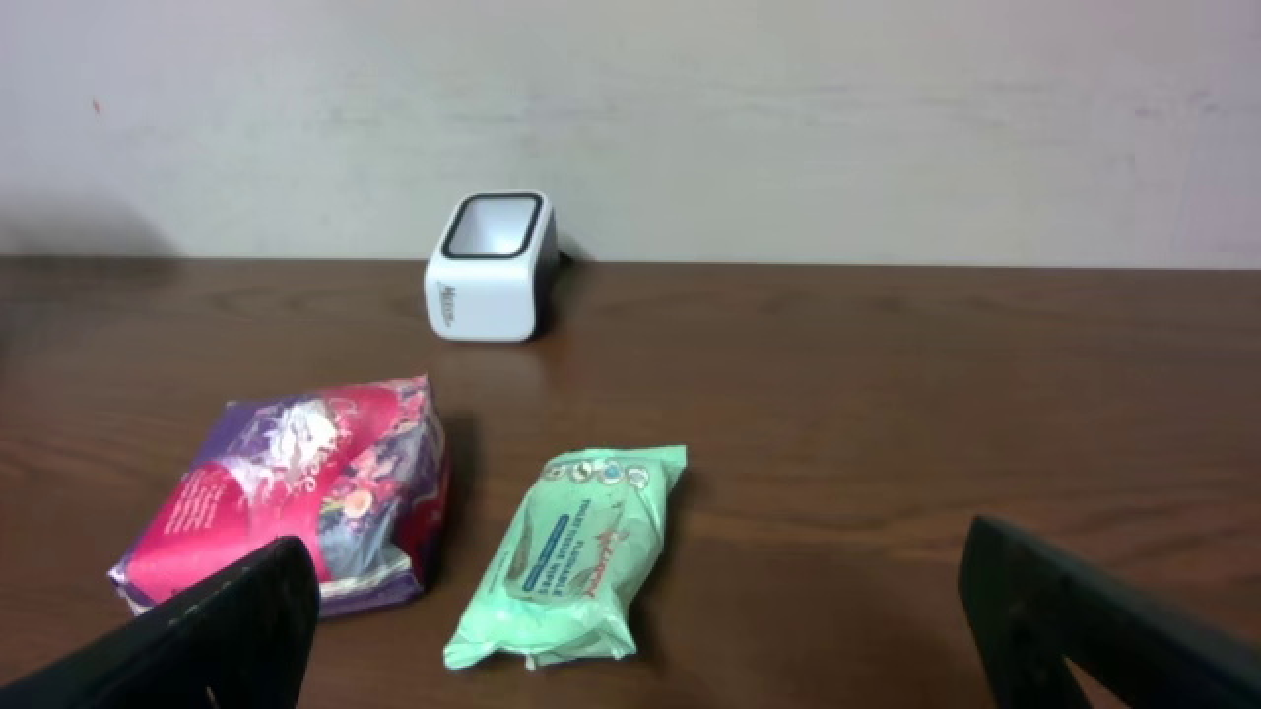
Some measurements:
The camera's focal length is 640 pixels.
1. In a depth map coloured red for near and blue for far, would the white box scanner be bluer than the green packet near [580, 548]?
yes
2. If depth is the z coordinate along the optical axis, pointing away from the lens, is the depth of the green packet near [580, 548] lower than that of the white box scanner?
yes
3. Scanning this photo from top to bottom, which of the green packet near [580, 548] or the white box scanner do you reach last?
the green packet
